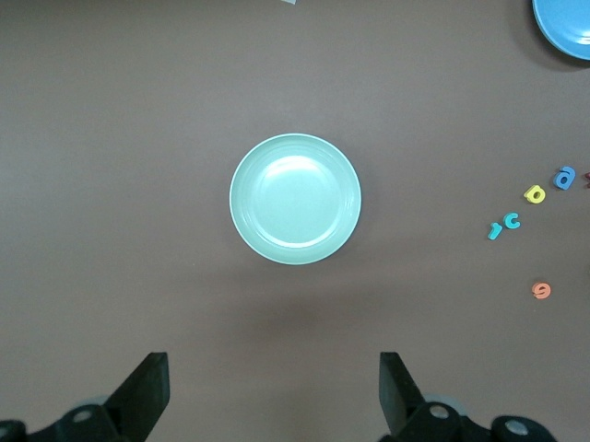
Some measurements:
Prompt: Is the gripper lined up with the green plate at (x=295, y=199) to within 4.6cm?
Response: No

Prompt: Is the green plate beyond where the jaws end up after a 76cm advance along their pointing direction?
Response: No

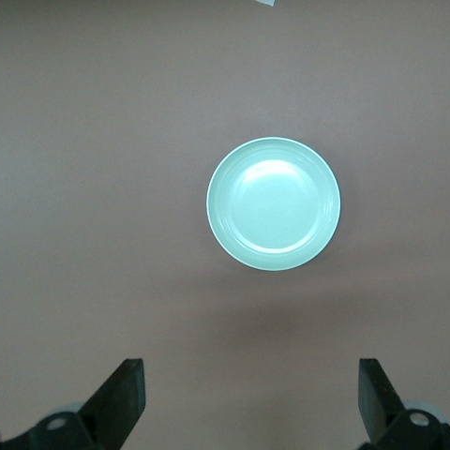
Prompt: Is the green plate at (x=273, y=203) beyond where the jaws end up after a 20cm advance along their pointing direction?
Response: Yes

